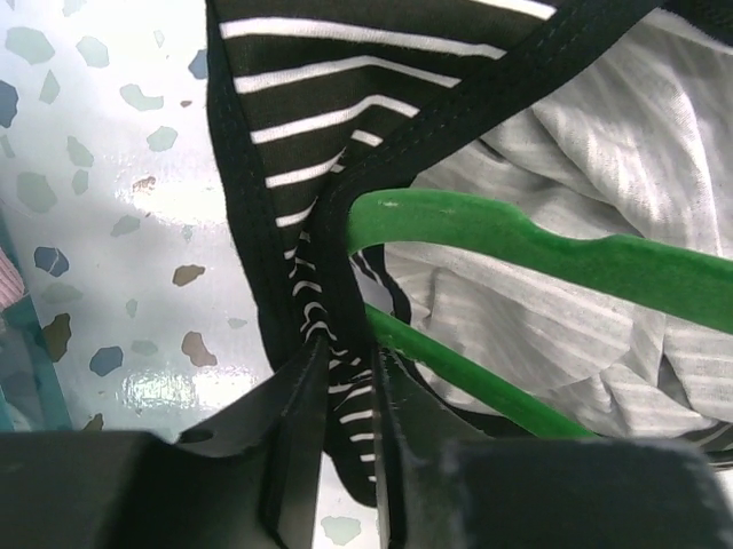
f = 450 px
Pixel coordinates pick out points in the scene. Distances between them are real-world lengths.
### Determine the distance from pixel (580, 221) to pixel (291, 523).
About 136mm

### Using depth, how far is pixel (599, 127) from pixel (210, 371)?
About 188mm

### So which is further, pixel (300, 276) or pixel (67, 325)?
Pixel (67, 325)

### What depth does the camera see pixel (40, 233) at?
About 200mm

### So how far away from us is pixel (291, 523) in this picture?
About 97mm

